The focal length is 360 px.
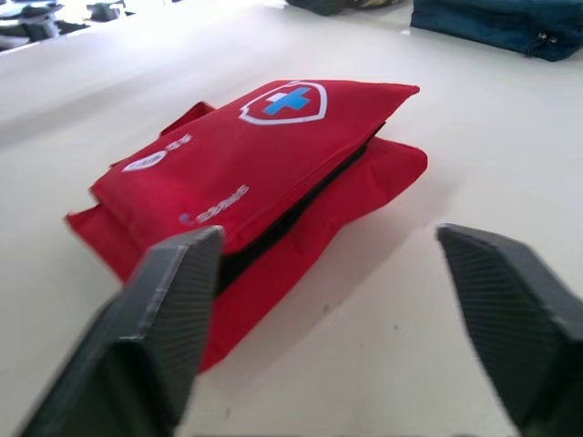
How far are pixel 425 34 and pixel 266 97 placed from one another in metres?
0.345

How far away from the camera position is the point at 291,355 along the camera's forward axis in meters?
0.168

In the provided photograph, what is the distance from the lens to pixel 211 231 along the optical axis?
0.095m

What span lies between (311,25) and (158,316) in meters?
0.587

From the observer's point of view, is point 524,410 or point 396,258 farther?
point 396,258

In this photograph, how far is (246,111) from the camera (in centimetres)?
24.8

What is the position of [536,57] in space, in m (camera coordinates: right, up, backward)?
(0.275, 0.183, -0.399)

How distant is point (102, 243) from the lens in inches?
8.31

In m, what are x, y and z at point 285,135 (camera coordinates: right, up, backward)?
(-0.005, 0.051, -0.218)

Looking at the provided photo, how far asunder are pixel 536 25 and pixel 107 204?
464mm

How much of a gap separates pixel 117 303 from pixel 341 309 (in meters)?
0.136

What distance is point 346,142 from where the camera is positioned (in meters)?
0.204

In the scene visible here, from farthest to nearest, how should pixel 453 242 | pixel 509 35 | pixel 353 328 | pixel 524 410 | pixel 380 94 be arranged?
pixel 509 35 > pixel 380 94 > pixel 353 328 > pixel 453 242 > pixel 524 410

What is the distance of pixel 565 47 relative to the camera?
379 mm

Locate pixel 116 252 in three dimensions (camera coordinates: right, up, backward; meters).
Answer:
(-0.102, -0.019, -0.204)

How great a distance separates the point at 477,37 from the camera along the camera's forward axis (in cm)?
43.6

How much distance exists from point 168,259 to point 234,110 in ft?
0.669

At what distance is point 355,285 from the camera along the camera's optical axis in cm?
19.4

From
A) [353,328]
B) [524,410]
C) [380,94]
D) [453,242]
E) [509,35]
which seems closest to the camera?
[524,410]

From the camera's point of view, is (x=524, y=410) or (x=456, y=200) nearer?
(x=524, y=410)

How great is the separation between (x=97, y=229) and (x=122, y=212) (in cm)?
2.4

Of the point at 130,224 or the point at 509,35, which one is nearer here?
the point at 130,224

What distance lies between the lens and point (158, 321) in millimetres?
61
